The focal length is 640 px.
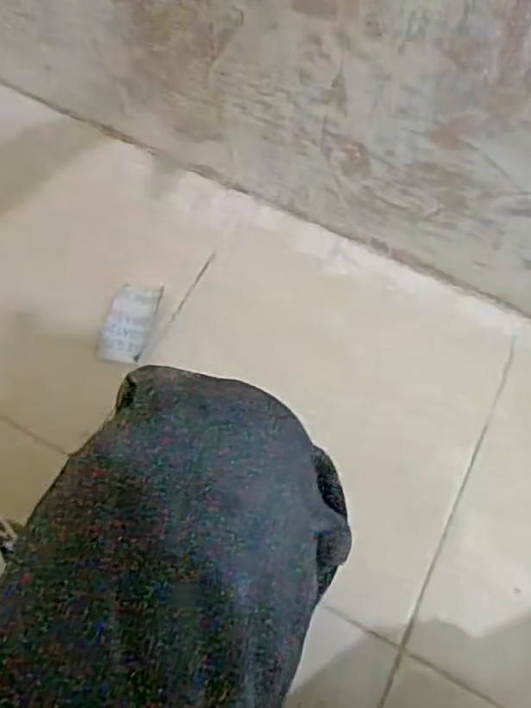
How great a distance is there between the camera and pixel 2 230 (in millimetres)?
890

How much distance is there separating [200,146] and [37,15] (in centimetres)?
25.4

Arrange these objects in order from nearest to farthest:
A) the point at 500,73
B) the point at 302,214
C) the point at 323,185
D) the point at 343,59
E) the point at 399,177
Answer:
1. the point at 500,73
2. the point at 343,59
3. the point at 399,177
4. the point at 323,185
5. the point at 302,214

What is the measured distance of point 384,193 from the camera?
0.718 metres

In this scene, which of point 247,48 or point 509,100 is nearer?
point 509,100

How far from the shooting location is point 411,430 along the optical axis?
786mm

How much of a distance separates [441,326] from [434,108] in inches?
12.90

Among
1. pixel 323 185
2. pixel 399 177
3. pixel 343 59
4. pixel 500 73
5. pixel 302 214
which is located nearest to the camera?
pixel 500 73

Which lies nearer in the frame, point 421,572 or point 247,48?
point 247,48

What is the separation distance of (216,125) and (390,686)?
64.3cm

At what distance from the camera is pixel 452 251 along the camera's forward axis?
75.5cm

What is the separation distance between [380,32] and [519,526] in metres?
0.557

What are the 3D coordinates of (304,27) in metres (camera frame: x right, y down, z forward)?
(0.035, -0.295, 0.539)

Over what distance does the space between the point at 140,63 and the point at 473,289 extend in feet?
1.629

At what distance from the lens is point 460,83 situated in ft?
1.687

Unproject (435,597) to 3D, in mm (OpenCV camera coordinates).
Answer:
(185, 254, 731)

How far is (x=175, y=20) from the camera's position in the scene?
0.619m

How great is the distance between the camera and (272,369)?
828 mm

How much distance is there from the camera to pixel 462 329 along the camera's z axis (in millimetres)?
802

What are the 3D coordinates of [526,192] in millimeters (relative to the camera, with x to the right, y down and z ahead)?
(252, -157, 586)

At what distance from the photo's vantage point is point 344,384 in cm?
81.5

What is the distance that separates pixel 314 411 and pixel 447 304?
21.8 centimetres
